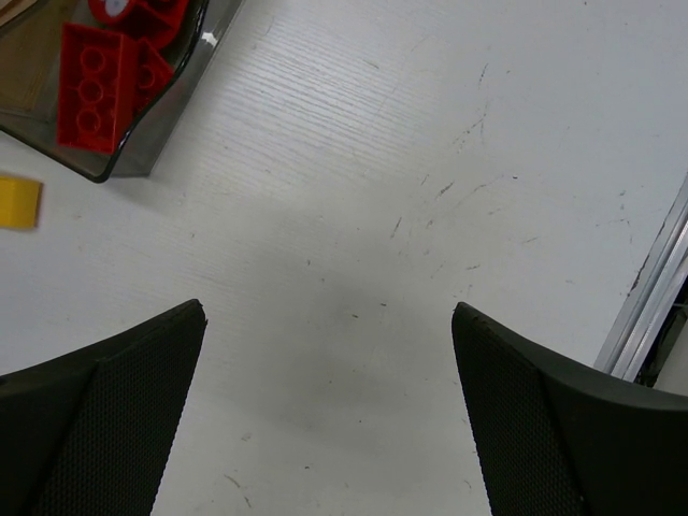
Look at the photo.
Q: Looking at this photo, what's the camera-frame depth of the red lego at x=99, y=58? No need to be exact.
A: about 22 cm
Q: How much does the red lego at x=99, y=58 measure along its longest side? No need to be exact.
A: about 6 cm
